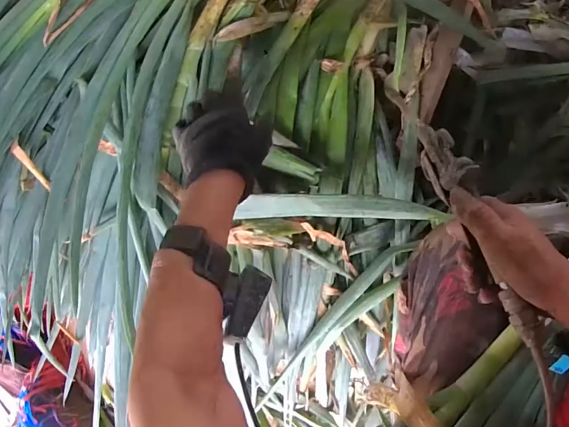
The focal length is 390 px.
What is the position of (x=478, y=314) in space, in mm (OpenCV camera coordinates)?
(193, 101, 347)

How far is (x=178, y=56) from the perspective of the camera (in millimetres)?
478

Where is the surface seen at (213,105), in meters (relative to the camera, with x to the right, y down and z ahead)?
(-0.081, -0.117, 0.411)

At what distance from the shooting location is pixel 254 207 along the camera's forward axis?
50.0 centimetres

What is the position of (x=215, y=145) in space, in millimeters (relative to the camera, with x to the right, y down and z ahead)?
(-71, -68, 384)

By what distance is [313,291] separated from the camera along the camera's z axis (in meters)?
0.550

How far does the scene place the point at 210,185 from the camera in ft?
1.148

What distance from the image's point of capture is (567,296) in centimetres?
21.3

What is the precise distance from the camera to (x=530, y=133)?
0.622 m

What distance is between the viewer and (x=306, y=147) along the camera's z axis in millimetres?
516

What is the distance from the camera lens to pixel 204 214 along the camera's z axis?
345mm

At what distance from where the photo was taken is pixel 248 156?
0.386m
